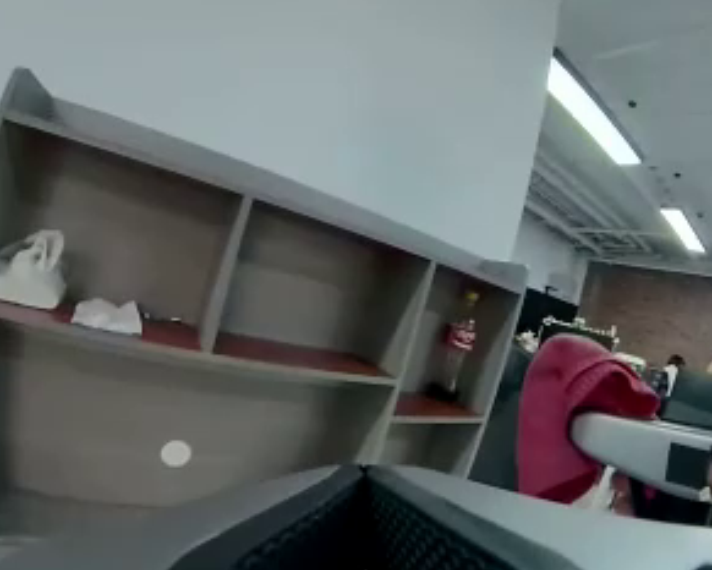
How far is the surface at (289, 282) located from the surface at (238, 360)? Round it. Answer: 19cm
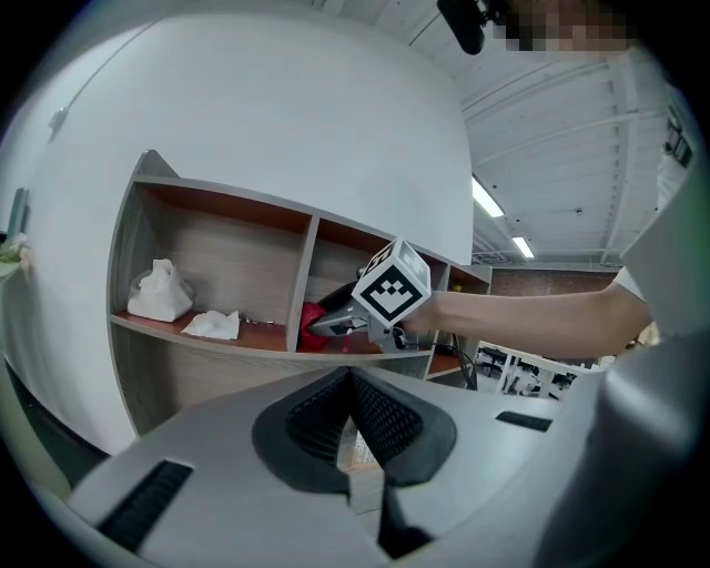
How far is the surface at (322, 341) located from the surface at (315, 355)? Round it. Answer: 4cm
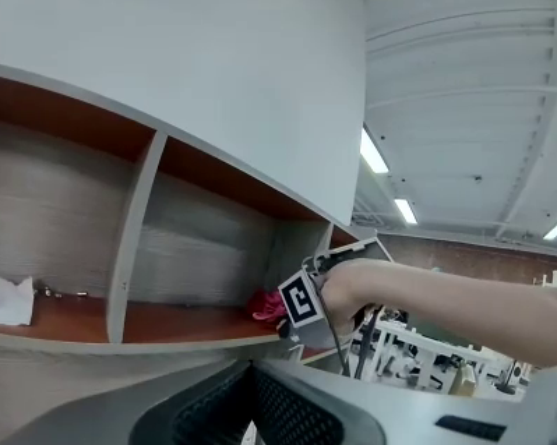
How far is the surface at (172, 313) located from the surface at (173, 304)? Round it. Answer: 4cm
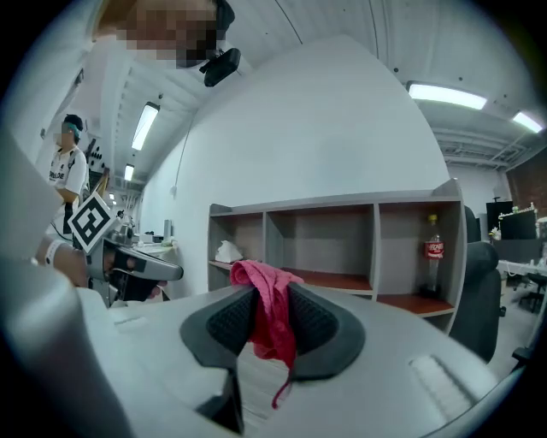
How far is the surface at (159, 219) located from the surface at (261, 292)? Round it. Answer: 205cm
